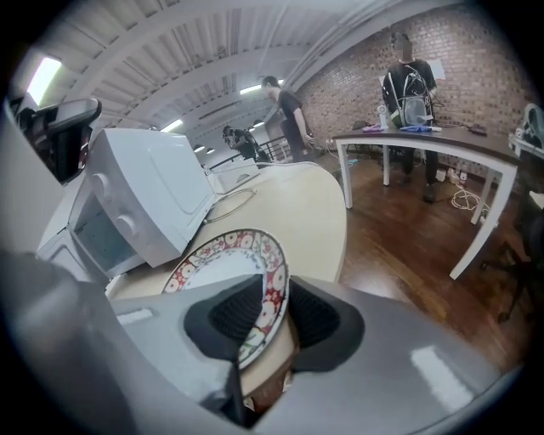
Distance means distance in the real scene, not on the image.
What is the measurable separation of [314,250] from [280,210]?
11.2cm

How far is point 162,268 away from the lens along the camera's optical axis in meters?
0.204

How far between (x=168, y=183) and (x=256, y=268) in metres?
0.224

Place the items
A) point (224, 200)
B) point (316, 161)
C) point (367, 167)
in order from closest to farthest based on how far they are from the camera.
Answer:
point (224, 200), point (367, 167), point (316, 161)

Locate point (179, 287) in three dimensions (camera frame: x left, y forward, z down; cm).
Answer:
(12.9, 13.7, 9.8)

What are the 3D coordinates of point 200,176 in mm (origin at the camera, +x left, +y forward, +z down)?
(222, 342, -115)

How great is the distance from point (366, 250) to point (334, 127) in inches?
135.07

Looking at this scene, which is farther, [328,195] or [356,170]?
[356,170]

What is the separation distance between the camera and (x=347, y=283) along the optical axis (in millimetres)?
690

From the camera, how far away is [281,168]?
1.672ft

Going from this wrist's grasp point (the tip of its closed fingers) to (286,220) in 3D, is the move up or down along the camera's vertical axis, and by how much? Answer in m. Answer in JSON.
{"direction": "up", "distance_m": 0.045}

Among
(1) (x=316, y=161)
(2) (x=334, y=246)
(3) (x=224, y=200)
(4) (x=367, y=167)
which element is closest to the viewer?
(2) (x=334, y=246)

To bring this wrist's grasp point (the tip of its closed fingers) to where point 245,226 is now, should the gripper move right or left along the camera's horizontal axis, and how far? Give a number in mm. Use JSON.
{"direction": "left", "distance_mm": 47}

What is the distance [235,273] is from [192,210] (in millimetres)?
200

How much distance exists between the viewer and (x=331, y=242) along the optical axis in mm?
131

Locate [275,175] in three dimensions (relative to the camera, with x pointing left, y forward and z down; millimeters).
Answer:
(-1, 452, -143)

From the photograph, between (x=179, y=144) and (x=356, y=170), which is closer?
(x=179, y=144)

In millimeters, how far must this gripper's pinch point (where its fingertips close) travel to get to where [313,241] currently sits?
65

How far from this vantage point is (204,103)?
2.810m

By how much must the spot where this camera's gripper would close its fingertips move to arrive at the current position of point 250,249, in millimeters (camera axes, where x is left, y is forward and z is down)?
(25, 52, -10)

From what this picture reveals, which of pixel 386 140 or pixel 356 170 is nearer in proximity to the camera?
pixel 386 140

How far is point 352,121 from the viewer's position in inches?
89.65

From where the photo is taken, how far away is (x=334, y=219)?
158 millimetres

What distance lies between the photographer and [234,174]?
504mm

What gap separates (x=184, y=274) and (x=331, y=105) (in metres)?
3.987

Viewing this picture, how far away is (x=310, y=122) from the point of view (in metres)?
3.615

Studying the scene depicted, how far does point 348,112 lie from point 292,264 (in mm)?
3558
